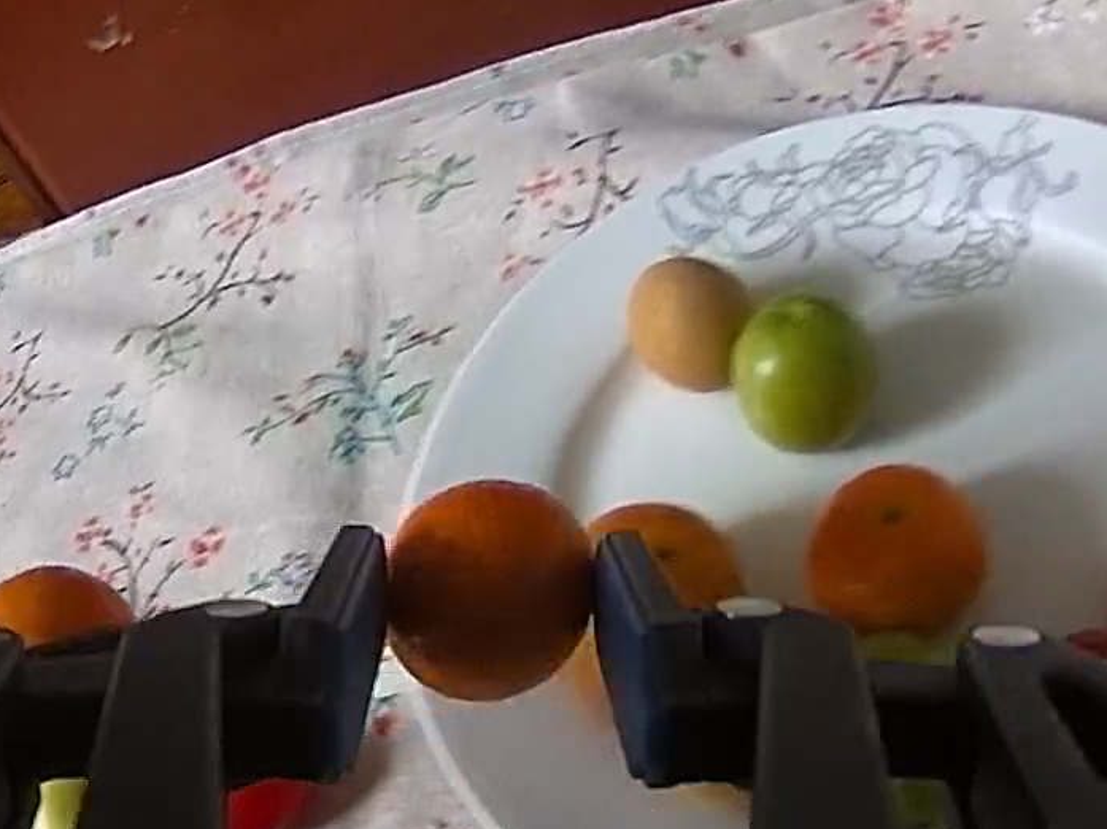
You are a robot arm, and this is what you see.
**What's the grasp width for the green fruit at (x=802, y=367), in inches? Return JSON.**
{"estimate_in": 1.1}

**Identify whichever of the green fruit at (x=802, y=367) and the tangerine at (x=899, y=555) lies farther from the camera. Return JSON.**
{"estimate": "green fruit"}

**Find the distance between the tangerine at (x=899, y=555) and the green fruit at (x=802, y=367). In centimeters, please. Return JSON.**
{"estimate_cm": 4.6}

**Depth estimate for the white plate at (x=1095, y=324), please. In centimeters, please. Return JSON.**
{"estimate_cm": 23.0}

